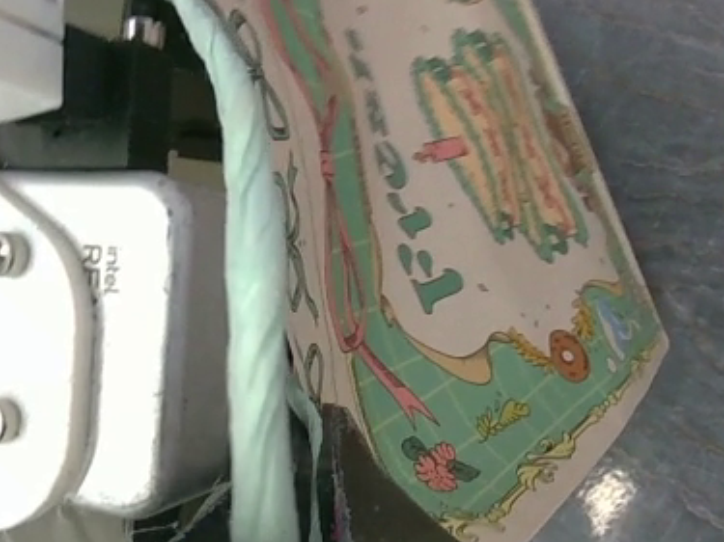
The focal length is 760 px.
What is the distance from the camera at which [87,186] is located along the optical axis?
0.286ft

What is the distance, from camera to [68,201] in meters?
0.09

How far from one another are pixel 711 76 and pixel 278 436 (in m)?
0.38

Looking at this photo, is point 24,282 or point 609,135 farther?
point 609,135

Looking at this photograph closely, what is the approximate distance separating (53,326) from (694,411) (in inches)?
14.04

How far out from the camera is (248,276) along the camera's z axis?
8.9cm

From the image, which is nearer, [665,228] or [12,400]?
[12,400]

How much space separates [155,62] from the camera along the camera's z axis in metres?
0.10

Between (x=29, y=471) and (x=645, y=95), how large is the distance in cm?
38.1

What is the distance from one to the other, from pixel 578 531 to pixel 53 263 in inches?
13.97

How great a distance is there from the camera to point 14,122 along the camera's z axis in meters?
0.09

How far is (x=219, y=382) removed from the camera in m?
0.10

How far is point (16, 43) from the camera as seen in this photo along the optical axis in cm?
7.6

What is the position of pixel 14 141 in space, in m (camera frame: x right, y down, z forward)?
(-0.042, -0.016, 0.091)

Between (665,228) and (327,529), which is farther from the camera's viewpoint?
(665,228)

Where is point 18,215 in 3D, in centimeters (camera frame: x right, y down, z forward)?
(-4.0, -0.7, 8.7)

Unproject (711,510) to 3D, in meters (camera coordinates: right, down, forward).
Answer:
(0.170, 0.117, 0.367)

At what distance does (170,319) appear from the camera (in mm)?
86

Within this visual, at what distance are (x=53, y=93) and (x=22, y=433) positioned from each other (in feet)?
0.13

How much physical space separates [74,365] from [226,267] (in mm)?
21

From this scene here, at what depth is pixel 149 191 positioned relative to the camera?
8.5 centimetres
